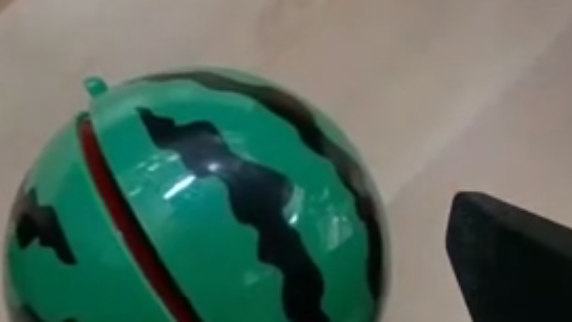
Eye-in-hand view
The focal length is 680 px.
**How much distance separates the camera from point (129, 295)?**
0.086 metres

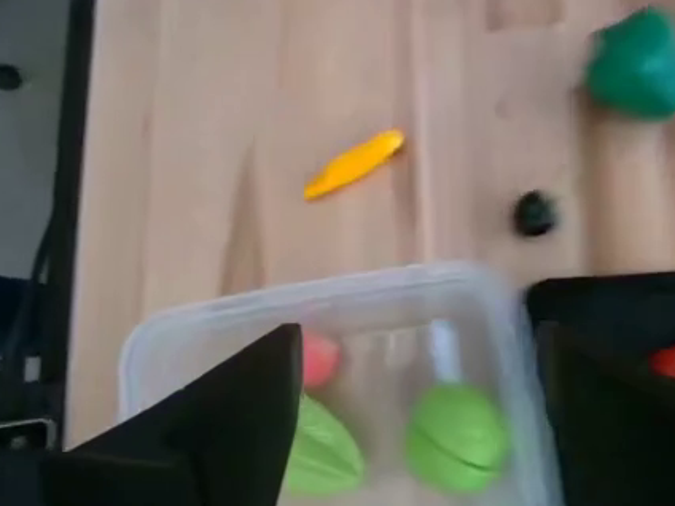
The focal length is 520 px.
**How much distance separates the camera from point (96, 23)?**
0.378 metres

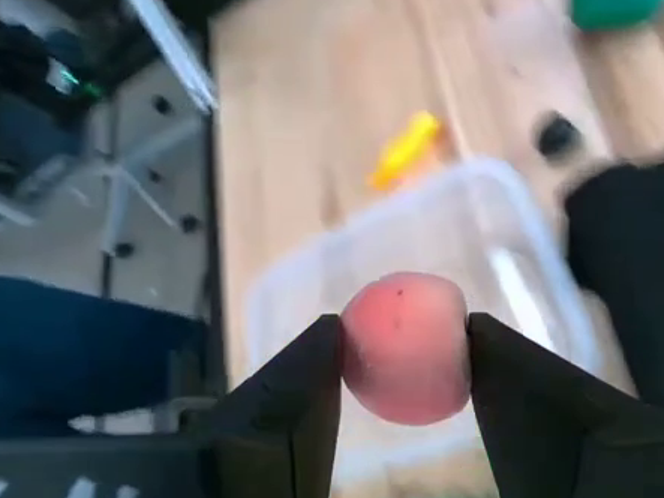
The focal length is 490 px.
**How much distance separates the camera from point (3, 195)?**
1.509 metres

